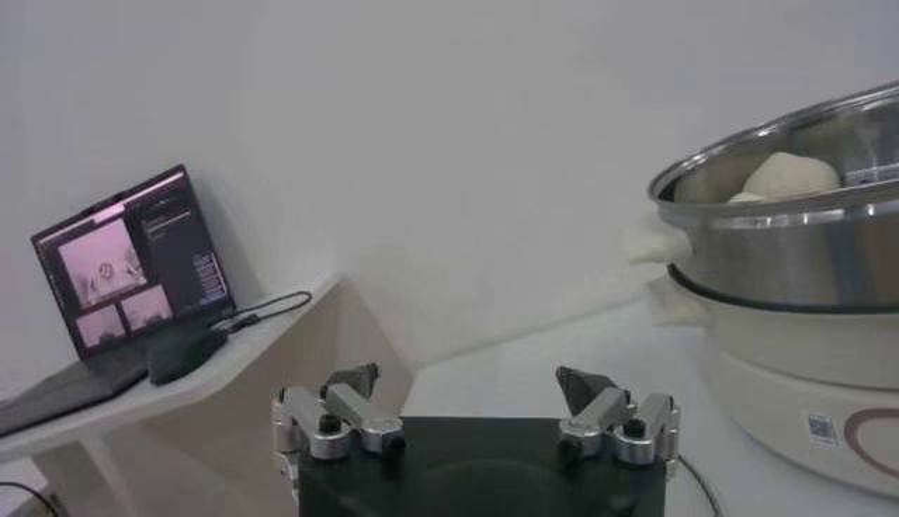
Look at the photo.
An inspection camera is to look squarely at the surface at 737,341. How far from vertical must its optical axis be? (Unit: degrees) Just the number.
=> 82
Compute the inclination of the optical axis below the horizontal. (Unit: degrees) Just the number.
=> 13
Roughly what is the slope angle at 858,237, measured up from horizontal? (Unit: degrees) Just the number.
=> 89
